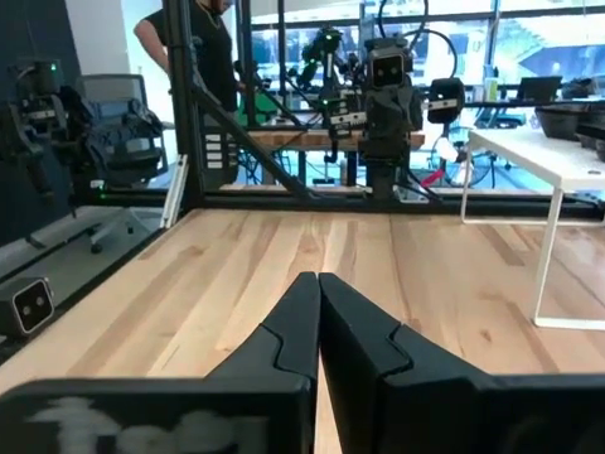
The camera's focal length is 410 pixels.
sensor-to-point at (439,280) distance = 1.7 feet.
nearer the camera, the point at (594,28) or the point at (242,110) = The point at (242,110).
the point at (112,252) depth estimate = 8.7 feet.
camera depth of the point at (53,278) = 7.7 feet.
the point at (120,182)-the point at (109,240) closer to camera = The point at (120,182).
